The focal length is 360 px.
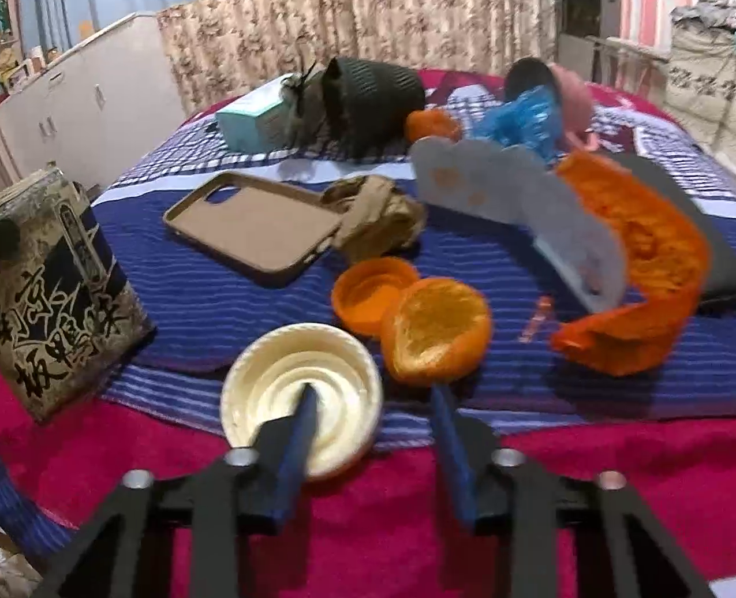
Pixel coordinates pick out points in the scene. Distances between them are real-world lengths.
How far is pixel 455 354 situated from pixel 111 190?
399mm

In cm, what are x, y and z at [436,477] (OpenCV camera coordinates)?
(2.2, 5.8, 10.5)

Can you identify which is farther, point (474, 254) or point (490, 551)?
point (474, 254)

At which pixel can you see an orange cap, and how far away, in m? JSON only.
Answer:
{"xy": [369, 294], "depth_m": 0.167}

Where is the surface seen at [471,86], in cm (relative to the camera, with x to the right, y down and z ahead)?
(11.8, -24.3, 34.2)

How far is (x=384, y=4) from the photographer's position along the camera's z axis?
1.706 m

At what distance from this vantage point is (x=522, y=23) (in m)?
1.881

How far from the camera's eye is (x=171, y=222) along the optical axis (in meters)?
0.244

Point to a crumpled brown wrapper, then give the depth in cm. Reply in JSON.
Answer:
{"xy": [377, 216], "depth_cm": 15.8}

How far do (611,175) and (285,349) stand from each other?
0.484 feet

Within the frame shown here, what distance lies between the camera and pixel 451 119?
26.0 centimetres

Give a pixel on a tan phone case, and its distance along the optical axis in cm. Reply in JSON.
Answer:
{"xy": [250, 225], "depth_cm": 22.4}

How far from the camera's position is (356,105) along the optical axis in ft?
0.795

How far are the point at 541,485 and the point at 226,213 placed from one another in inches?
9.78

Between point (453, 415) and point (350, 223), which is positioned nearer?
point (453, 415)

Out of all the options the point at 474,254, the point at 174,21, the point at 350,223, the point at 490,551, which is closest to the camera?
the point at 490,551

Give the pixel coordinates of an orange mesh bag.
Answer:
(643, 265)

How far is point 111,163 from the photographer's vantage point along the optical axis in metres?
1.401

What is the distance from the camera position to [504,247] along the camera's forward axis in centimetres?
17.7

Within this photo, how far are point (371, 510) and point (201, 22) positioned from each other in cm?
242.5

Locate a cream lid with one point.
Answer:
(302,381)

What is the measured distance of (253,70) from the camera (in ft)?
5.972
